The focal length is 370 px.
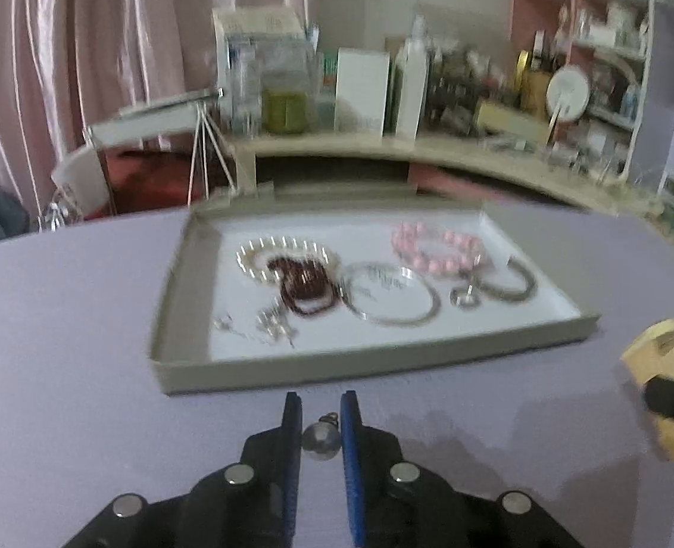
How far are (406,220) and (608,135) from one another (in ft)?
2.953

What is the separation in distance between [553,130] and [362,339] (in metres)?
1.008

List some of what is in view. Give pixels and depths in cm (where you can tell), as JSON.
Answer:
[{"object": "pearl bracelet", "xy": [262, 246]}, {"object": "small pearl pendant", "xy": [321, 439], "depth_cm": 10.9}, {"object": "pink bead bracelet", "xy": [436, 251]}, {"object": "jewelry tray", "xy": [371, 362], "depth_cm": 19.2}, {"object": "silver bangle", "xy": [392, 301]}, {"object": "silver cuff", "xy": [517, 283], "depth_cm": 29.0}]

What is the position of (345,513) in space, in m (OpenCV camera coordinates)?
(0.005, 0.103, 0.135)

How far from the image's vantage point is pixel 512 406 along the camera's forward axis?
0.186 m

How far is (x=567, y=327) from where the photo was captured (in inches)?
8.43

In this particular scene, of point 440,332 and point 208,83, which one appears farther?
point 208,83

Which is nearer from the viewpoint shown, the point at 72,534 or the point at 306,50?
the point at 72,534

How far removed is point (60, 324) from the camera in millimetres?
220

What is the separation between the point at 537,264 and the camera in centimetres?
32.7

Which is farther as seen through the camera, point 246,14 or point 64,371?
point 246,14

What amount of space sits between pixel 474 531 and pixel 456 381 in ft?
0.495

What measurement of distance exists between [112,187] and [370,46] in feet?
2.687

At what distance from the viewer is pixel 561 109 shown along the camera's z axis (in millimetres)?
825

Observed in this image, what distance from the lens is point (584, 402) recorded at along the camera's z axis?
0.186m

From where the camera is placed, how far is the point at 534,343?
21.6 cm

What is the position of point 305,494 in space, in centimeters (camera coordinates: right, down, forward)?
(-1.4, 9.7, 14.1)

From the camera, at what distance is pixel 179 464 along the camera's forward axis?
0.147m
